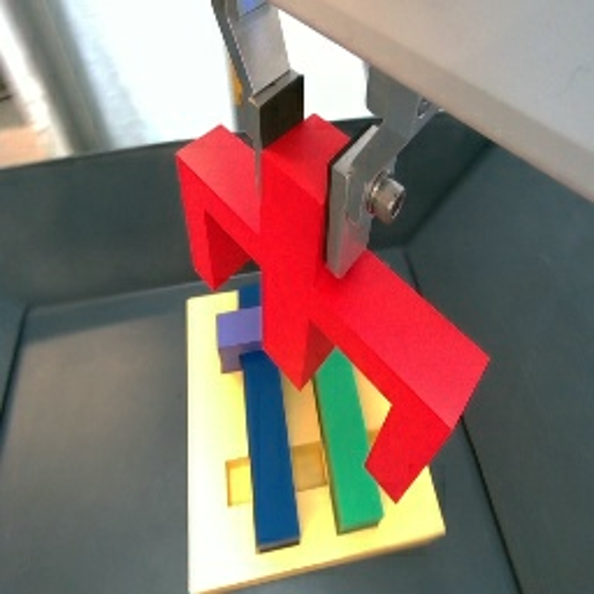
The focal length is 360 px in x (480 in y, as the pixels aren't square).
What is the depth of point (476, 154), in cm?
46.7
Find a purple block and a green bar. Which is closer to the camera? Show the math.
Purple block: at (237, 332), depth ≈ 36.4 cm
Green bar: at (356, 495), depth ≈ 31.2 cm
Compare the depths: 31.2 < 36.4
Answer: green bar
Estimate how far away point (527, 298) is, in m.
0.391
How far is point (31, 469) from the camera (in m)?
0.396
